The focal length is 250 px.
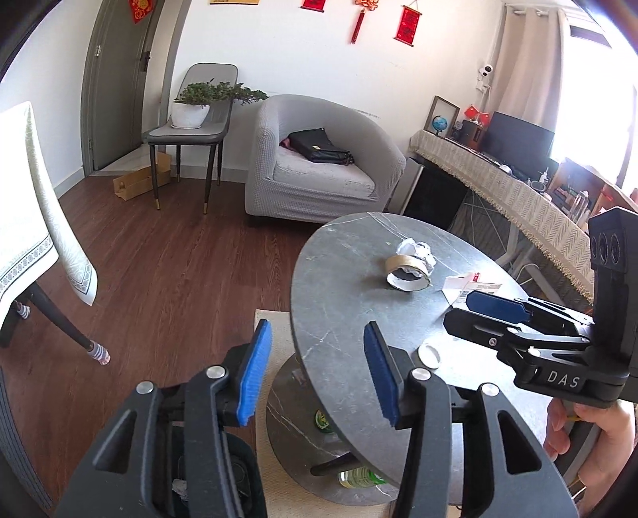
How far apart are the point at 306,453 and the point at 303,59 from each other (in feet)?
5.873

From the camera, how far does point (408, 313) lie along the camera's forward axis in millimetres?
250

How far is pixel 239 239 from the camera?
1.114 m

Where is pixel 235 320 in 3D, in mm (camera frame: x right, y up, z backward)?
(-272, -191, -778)

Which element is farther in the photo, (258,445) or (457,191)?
(457,191)

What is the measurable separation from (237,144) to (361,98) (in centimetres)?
87.3

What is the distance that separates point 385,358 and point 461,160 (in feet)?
4.683

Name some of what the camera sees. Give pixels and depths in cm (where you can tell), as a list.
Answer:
- grey armchair [319,159]: 112.7 cm
- dark bin [239,478]
- tape roll [407,274]
- paper ball [417,252]: 28.8 cm
- potted plant [195,107]: 92.2 cm
- lid [429,354]: 21.1 cm

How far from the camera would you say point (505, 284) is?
37.2 cm

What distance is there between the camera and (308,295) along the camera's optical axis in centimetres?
23.5

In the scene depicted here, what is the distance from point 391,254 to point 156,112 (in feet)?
9.896

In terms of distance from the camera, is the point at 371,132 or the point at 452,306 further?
the point at 371,132

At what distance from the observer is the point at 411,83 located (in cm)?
123.9

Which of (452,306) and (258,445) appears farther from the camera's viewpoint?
(258,445)

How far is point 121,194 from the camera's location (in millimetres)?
1127

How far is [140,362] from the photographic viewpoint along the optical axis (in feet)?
1.811

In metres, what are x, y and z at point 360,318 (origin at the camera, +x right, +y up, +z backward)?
(0.042, -0.052, -0.229)

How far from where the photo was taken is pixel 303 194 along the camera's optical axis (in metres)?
1.054
